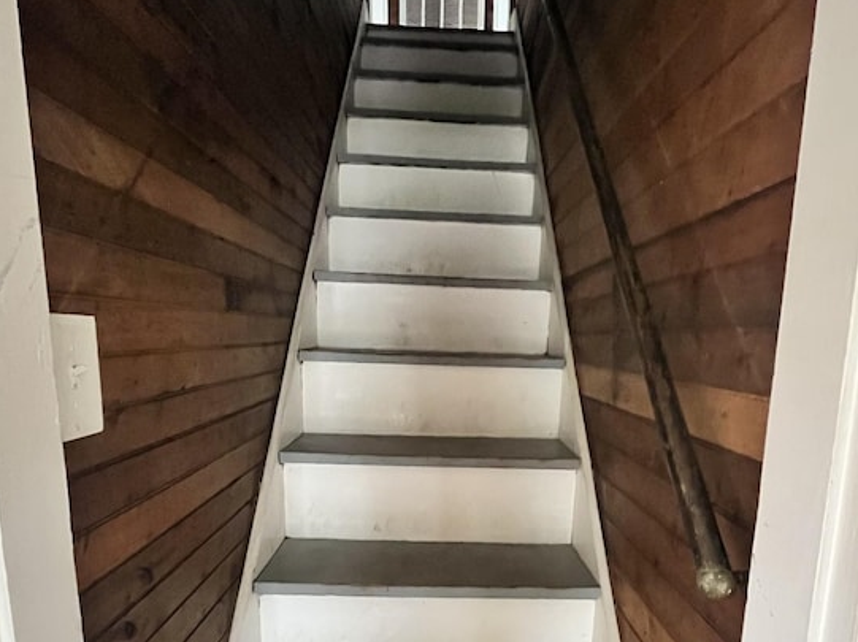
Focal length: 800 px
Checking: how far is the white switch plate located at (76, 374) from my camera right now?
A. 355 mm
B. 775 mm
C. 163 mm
B
